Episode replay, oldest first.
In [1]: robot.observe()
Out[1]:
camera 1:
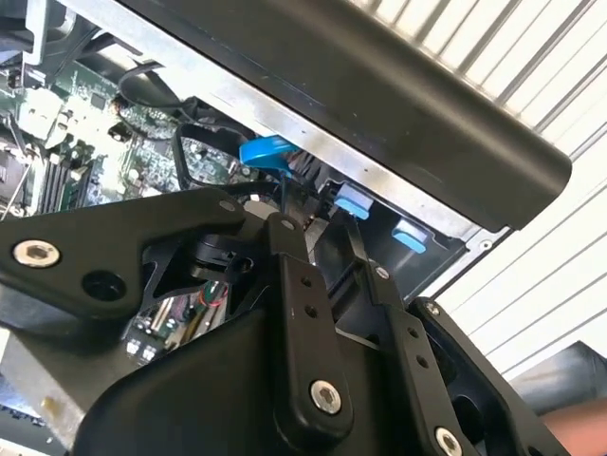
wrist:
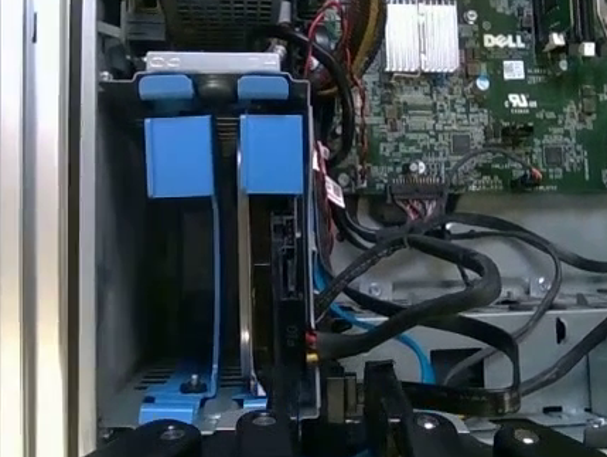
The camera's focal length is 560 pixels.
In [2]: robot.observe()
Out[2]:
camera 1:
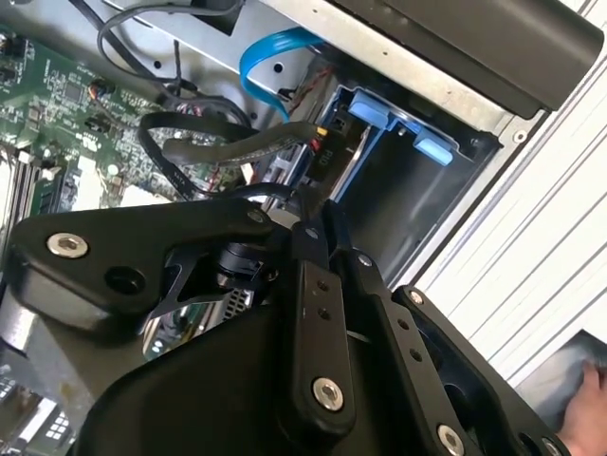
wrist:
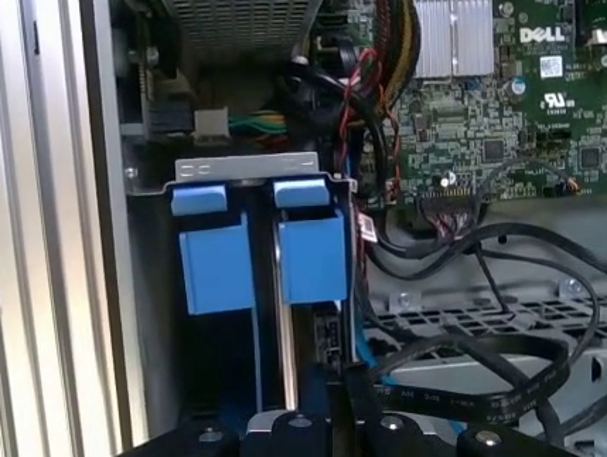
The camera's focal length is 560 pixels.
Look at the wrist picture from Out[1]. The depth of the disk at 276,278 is 0.18 m.
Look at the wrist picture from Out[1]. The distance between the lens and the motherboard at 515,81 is 0.34 m.
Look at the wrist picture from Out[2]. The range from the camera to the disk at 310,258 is 0.18 m.
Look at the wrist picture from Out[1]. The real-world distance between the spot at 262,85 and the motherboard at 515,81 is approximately 0.22 m.
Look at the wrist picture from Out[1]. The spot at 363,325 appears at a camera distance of 0.21 m.
